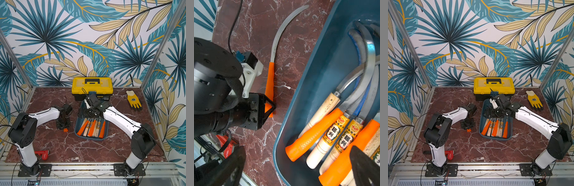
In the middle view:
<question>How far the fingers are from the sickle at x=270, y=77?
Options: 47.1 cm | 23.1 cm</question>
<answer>23.1 cm</answer>
